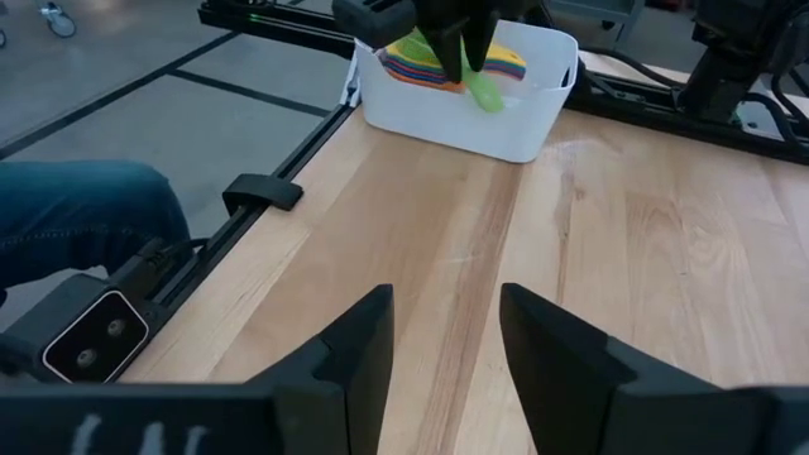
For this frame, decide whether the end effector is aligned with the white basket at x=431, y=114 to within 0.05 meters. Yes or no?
Yes
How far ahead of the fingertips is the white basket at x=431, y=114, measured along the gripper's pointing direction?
11.2 inches
